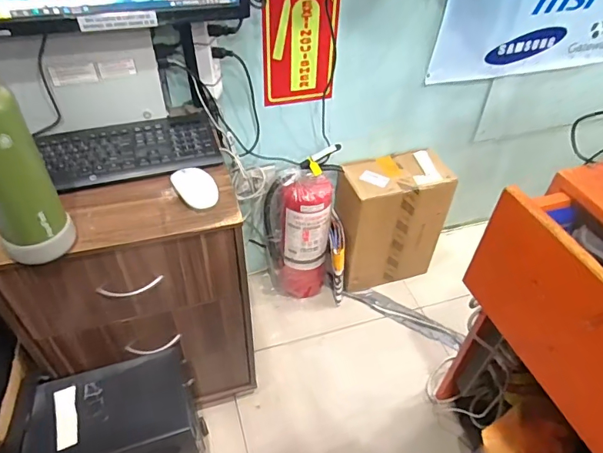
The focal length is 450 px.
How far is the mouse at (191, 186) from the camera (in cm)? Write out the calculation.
Opposite edges: (172, 186), (217, 186)
Physical span ≈ 7.7 cm
Span in the image = 217 - 172 = 45 px
Depth = focal length × physical span / span in the image = 450 × 7.7 / 45 = 77.0 cm
